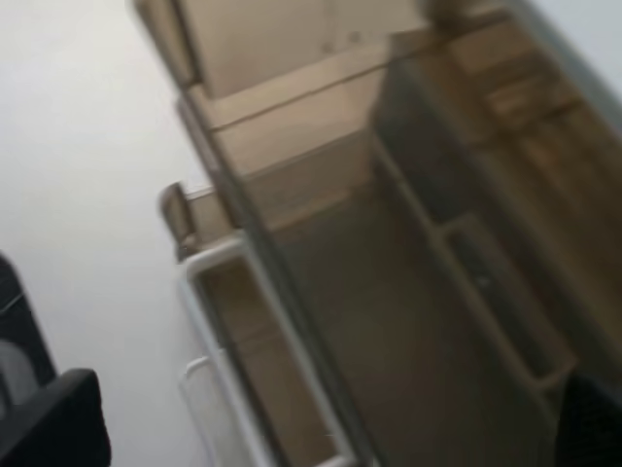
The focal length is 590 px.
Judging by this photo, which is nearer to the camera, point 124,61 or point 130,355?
point 130,355

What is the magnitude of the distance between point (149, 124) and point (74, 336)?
0.190 meters

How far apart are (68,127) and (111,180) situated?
6.3cm

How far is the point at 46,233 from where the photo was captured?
473 millimetres

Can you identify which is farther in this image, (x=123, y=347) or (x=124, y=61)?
(x=124, y=61)

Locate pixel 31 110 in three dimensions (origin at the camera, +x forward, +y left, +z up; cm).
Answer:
(51.2, 24.1, 10.6)

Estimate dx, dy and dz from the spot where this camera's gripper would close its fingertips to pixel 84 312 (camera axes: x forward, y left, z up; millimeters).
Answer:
(332, 176, -29)

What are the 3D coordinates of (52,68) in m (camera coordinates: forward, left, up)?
(0.530, 0.230, 0.147)

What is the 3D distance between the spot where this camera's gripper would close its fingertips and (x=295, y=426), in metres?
0.331

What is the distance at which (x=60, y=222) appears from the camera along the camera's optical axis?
1.567ft

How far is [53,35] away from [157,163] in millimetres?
162

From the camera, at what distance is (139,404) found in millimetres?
430

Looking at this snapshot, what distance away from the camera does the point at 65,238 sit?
0.473m

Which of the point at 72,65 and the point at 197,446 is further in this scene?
the point at 72,65

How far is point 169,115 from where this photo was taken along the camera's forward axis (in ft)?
1.722

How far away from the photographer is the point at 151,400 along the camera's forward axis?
1.424 feet

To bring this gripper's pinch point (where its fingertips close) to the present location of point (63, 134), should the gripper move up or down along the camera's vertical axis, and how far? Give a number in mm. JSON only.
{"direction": "up", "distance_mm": 115}

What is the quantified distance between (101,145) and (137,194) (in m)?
0.056

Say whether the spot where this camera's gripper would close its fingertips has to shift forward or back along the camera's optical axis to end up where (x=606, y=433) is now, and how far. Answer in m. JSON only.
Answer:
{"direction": "back", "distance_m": 0.029}

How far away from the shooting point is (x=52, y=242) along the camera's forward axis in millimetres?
470

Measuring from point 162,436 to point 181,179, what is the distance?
8.07 inches

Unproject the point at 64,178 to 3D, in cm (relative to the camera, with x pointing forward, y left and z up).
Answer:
(49.2, 20.5, 4.6)

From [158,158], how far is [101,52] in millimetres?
120

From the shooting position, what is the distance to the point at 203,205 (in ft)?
1.406

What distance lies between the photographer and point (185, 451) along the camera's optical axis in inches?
16.66
